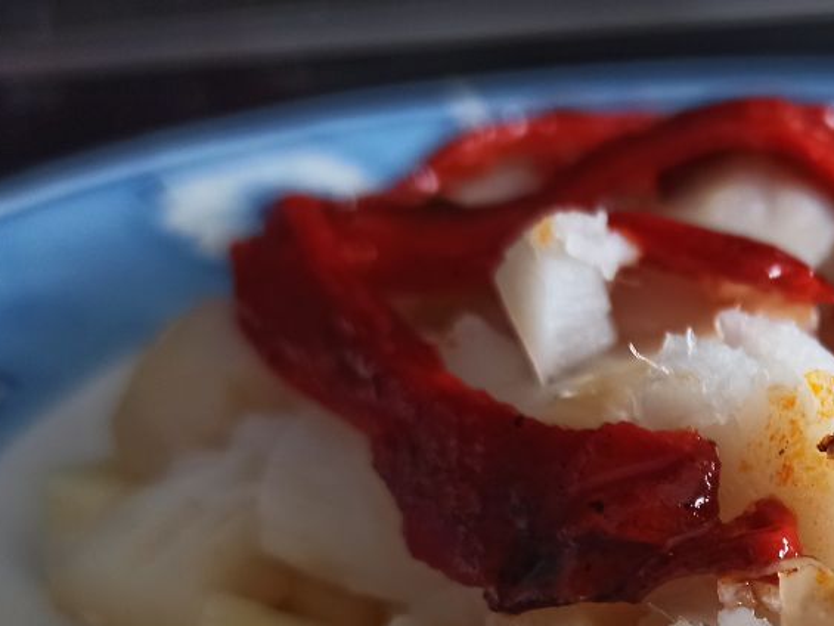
Prompt: How wide should I open the fingers to get around the roasted red pepper strip seen at (x=486, y=446)?
Response: 1.6 cm

Prompt: I'd like the distance from the camera to the roasted red pepper strip seen at (x=486, y=446).
Response: 23.8 cm

